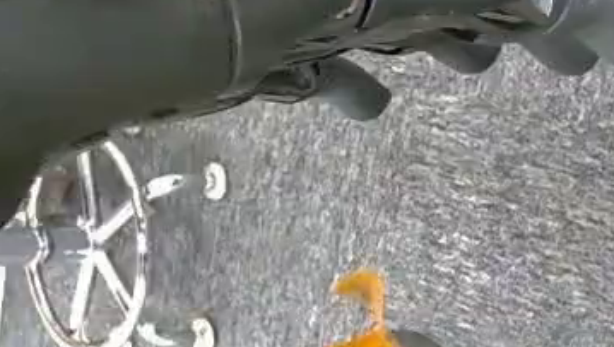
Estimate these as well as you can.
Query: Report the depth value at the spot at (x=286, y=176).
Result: Approximately 90.2 centimetres.
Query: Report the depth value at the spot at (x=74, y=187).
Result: Approximately 118.6 centimetres.
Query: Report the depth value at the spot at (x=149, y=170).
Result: Approximately 108.6 centimetres.
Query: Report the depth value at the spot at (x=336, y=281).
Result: Approximately 85.0 centimetres.
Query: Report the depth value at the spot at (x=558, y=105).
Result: Approximately 64.7 centimetres.
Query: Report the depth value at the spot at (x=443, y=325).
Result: Approximately 73.6 centimetres.
